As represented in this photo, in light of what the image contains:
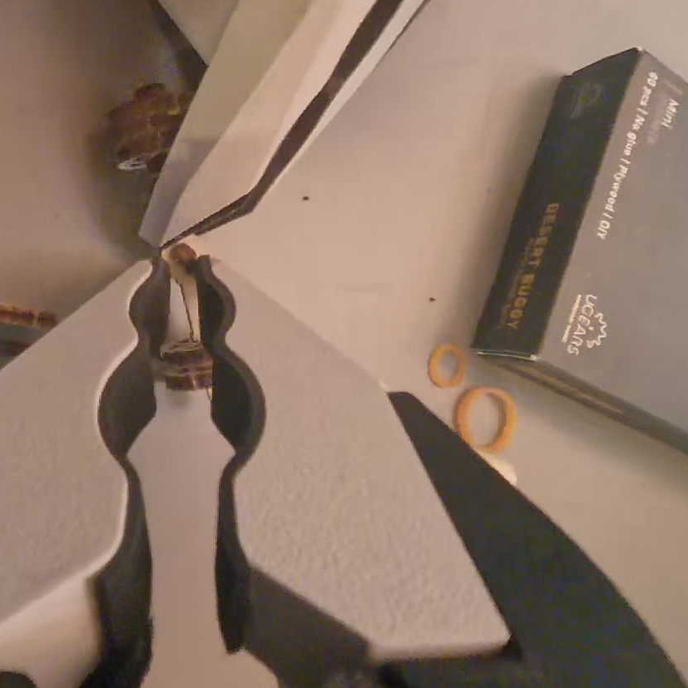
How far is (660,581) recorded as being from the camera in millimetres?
259

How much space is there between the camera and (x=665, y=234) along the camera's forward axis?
8.41 inches

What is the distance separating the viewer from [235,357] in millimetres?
101

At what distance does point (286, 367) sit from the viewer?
0.100 m

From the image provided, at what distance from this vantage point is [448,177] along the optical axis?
0.669 ft

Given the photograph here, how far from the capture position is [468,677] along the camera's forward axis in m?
0.066

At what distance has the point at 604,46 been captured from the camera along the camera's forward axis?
23.4 centimetres
